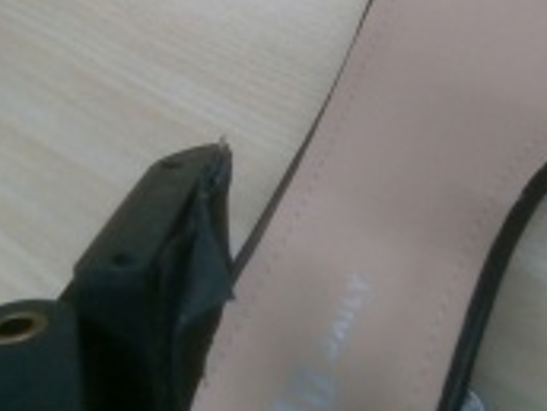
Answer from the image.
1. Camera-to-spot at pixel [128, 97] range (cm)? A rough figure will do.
20
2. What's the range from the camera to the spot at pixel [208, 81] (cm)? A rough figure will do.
19
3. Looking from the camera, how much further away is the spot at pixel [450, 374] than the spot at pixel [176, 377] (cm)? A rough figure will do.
5
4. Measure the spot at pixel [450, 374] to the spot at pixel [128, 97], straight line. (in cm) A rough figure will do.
12
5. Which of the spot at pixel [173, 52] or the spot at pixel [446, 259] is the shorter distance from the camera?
spot at pixel [446, 259]
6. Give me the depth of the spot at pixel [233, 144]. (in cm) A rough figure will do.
19
